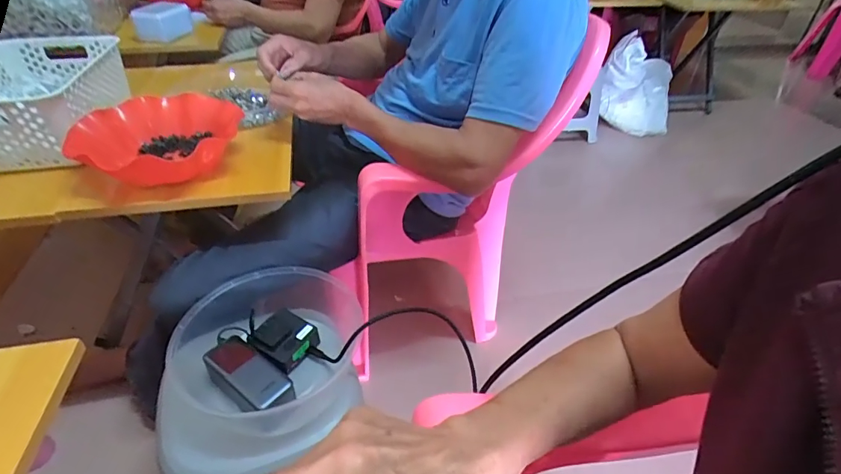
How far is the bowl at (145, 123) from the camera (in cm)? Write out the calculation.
Opposite edges: (61, 145), (238, 132)
Real span ~ 26.4 cm
Span in the image = sqrt((238 - 61)**2 + (145 - 132)**2) = 177 px
Focal length ~ 440 px
Depth = focal length * real span / span in the image = 440 * 26.4 / 177 = 65.6 cm
